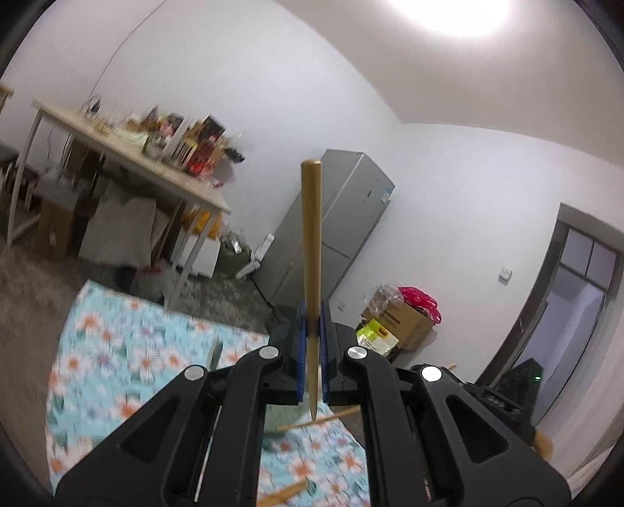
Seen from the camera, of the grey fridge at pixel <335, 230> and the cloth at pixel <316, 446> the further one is the grey fridge.
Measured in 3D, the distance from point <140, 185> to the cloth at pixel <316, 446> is 1.96m.
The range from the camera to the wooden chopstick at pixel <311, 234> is 0.09m.
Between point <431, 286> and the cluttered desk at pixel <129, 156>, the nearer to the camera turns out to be the cluttered desk at pixel <129, 156>.
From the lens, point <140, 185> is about 1.46m away.
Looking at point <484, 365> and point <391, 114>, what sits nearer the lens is point <484, 365>.
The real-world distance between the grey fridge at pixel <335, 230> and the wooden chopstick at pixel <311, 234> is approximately 2.10m.
